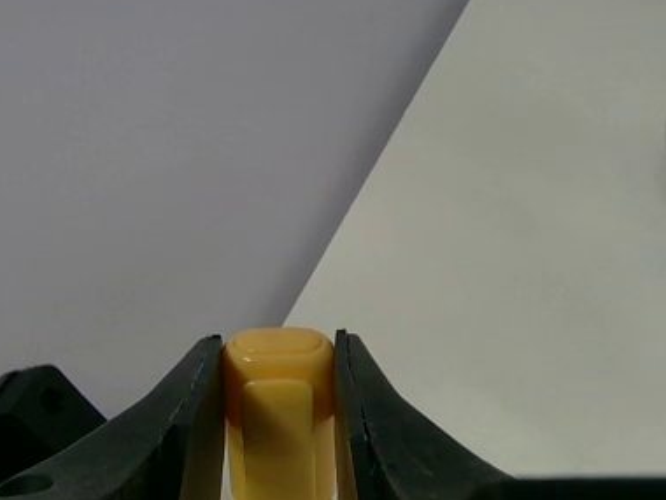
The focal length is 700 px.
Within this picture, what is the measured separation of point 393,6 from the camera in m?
0.601

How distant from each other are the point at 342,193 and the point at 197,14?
208 mm

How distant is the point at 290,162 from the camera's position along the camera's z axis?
61.9cm

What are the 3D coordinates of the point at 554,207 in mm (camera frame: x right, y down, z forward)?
(138, -26, 439)

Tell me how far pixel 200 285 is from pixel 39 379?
443 mm

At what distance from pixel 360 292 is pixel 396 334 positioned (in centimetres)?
6.7

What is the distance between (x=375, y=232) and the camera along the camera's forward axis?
58.1cm

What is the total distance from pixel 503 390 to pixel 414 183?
0.684ft

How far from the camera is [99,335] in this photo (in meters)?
0.611

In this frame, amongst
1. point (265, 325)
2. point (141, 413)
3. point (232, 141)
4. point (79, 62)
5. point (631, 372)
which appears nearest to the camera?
point (141, 413)

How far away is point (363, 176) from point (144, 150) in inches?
8.05

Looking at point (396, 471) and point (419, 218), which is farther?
point (419, 218)

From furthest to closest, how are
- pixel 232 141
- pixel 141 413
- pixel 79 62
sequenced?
pixel 232 141 → pixel 79 62 → pixel 141 413

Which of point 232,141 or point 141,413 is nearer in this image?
point 141,413

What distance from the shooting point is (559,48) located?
493 mm

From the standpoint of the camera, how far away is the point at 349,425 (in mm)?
97

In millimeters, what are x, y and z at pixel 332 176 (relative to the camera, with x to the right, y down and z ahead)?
(-1, -68, 641)

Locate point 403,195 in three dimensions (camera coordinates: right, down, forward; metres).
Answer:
(0.057, -0.044, 0.570)

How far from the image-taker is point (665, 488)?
0.035 m

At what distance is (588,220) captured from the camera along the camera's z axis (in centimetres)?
41.5

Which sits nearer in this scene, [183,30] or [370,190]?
[183,30]

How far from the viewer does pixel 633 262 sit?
1.244ft

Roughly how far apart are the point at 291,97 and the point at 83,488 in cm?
54.8
